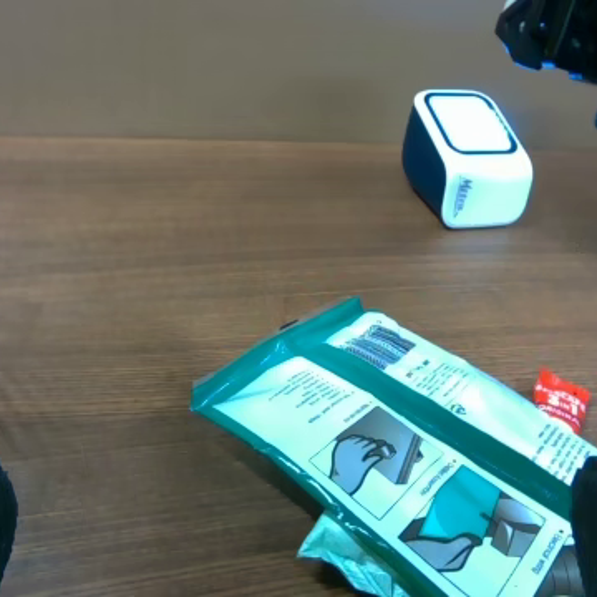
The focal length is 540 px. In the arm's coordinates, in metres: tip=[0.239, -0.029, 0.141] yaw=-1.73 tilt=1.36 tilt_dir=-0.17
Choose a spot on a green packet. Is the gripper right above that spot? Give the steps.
Green packet: at (435, 465)
Spot straight below the gripper: below the picture
Gap right in the picture ≈ 0.071 m
Gap up in the picture ≈ 0.086 m
Picture right, in the arm's axes = (cos(yaw), sin(yaw)) = (cos(-1.73), sin(-1.73)) = (-0.159, -0.987)
Picture up, in the arm's axes = (-sin(yaw), cos(yaw)) = (0.987, -0.159)
Move = gap right · picture right + gap up · picture up = 0.071 · (-0.159, -0.987) + 0.086 · (0.987, -0.159) = (0.074, -0.084) m
Target = tip + move = (0.239, -0.029) + (0.074, -0.084) = (0.313, -0.113) m
Length of the move = √(0.074² + (-0.084)²) = 0.112 m
Lined up (within 0.02 m)? 0.112 ≥ 0.02, so no
